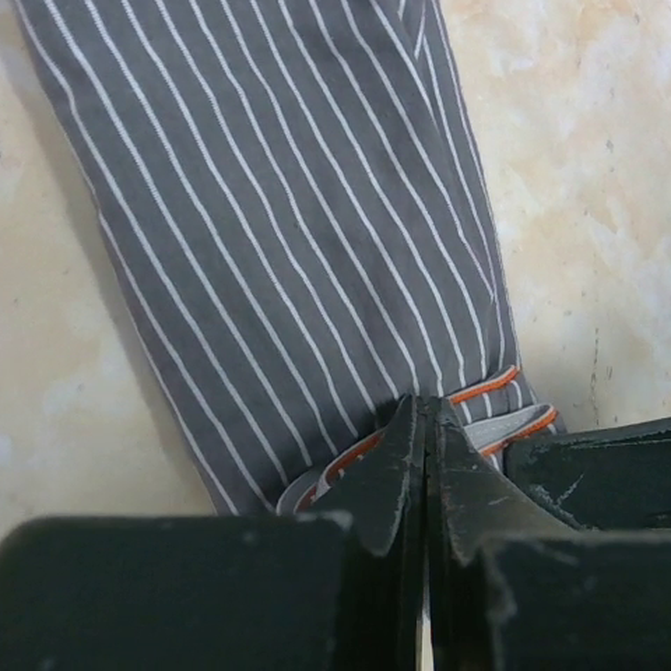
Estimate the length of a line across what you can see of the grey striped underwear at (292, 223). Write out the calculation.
Real span ≈ 9.8 cm
Edge pixels: (117, 274), (481, 169)
Apparent span = √((481 − 117)² + (274 − 169)²) = 379 px
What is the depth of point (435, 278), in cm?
16.1
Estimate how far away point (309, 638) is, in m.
0.031
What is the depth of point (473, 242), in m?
0.167
